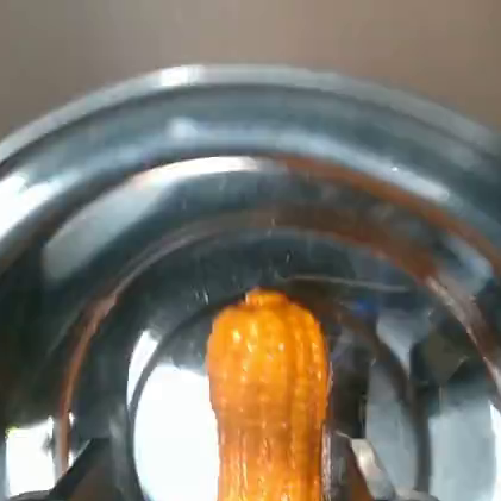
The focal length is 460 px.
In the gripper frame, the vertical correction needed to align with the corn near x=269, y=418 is 0.022m up.
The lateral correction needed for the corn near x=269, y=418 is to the right.
